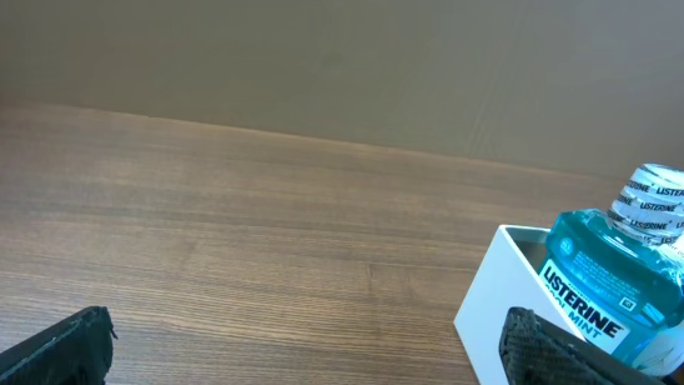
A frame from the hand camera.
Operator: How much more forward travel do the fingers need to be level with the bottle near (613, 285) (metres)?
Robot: About 0.103 m.
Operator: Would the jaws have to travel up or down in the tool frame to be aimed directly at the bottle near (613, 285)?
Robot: Down.
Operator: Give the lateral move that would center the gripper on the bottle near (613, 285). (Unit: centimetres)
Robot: Right: 16.8 cm.
